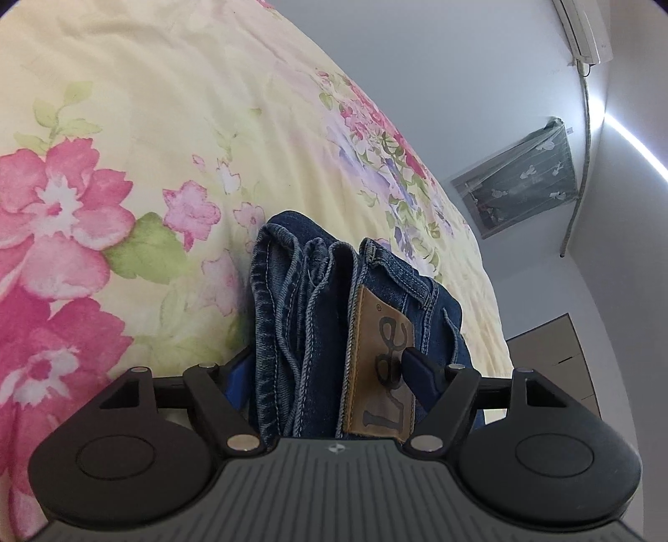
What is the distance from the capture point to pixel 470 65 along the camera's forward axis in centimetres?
135.4

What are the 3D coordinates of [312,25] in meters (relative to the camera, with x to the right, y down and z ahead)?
(-0.112, -1.259, 1.167)

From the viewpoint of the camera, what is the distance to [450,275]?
489 millimetres

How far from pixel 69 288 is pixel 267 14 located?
0.51 m

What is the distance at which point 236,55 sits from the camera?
22.2 centimetres

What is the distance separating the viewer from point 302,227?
0.578 feet

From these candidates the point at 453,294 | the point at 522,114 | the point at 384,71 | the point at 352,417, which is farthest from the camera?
the point at 522,114

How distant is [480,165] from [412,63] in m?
0.93

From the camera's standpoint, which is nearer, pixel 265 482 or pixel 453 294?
pixel 265 482

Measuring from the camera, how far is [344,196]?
276mm

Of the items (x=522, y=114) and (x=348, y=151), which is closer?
(x=348, y=151)

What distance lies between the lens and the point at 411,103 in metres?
1.57

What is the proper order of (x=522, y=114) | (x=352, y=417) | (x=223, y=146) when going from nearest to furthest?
(x=352, y=417), (x=223, y=146), (x=522, y=114)

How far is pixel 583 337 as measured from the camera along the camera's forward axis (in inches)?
87.40

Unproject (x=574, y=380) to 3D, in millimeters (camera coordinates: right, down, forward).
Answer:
(2188, 936, 2103)

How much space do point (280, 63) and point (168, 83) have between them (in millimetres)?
197

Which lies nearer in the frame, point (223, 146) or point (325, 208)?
point (223, 146)

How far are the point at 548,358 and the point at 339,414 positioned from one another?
122.14 inches

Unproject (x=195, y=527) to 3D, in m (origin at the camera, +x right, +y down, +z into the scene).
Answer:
(-0.023, 0.041, 0.035)

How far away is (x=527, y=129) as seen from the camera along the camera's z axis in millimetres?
1670

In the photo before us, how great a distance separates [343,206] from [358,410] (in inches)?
7.35

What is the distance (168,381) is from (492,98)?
210.5 centimetres

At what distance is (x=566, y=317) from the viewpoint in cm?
242.2
